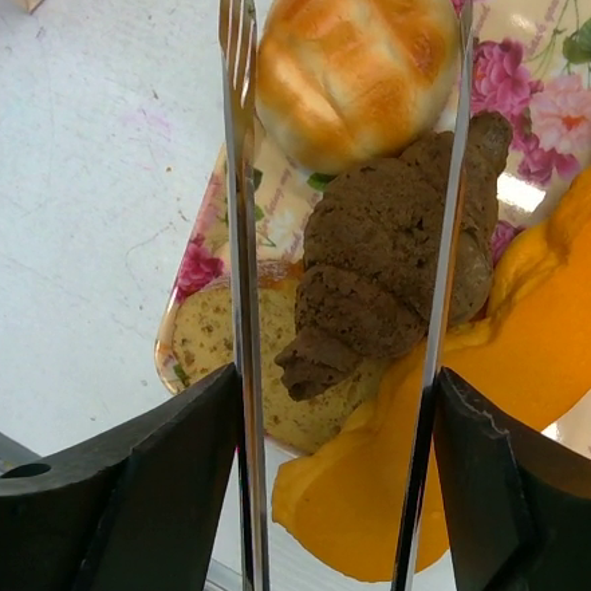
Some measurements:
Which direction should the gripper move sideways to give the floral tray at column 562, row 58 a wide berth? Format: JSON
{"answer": "left"}
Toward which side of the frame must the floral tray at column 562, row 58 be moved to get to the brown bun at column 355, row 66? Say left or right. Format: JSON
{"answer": "left"}
